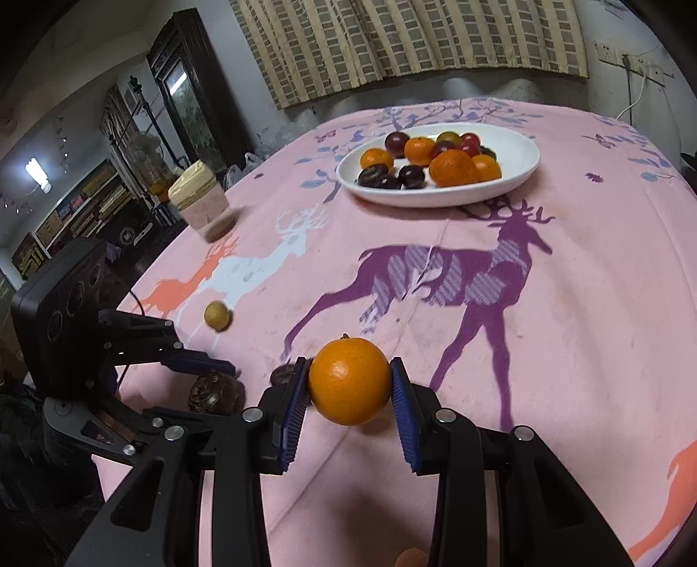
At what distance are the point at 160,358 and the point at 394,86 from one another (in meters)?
1.221

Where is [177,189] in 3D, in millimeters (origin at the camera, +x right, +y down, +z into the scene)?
(-258, -162, 318)

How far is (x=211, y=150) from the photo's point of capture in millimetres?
1386

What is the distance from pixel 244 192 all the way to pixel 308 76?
89.6 cm

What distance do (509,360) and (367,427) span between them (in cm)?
8.9

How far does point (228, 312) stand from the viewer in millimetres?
248

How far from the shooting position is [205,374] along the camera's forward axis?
170 millimetres

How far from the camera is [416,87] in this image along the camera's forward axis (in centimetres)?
83.6

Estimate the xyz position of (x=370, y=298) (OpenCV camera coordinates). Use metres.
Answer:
(0.015, 0.001, 0.199)

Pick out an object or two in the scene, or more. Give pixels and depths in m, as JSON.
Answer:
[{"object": "white plate", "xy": [521, 151], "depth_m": 0.246}, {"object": "cream lid", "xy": [192, 181], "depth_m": 0.321}]

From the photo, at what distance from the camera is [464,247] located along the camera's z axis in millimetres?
198

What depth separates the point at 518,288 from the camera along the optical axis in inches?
6.18

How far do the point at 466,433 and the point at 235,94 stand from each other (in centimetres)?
187.6

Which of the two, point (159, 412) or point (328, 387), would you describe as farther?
point (159, 412)

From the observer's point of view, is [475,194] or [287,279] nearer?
[475,194]

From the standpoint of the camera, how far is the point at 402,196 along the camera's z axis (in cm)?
21.9

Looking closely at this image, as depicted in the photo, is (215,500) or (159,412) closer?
(215,500)

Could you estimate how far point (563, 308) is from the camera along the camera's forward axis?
5.24 inches
